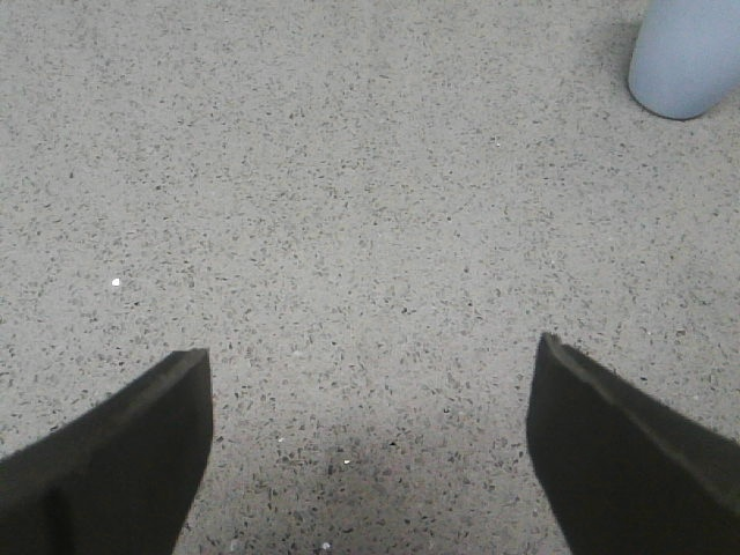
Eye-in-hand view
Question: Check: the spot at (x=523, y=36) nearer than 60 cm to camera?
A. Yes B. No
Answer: A

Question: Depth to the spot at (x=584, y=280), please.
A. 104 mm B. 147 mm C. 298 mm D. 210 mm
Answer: C

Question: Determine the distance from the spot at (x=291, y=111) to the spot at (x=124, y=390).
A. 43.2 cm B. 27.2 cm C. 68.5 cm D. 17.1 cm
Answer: B

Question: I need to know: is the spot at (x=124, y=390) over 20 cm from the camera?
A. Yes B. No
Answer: B

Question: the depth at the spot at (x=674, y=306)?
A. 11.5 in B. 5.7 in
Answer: A

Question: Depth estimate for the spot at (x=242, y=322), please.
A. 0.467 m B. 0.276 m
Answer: B

